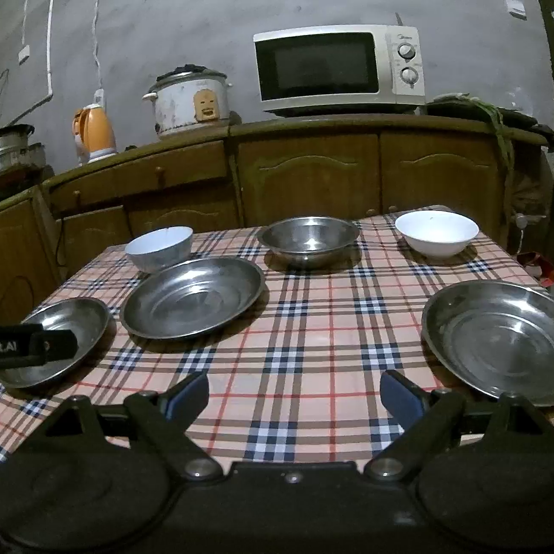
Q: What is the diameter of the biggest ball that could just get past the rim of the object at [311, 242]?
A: around 14 cm
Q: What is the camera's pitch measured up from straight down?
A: around 63°
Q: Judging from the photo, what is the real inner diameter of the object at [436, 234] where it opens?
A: around 13 cm
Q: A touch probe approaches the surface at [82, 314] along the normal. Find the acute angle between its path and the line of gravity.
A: around 31°
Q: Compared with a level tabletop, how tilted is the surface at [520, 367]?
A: around 2°
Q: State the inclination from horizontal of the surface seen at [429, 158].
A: around 87°
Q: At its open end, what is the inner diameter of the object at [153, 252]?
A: around 12 cm
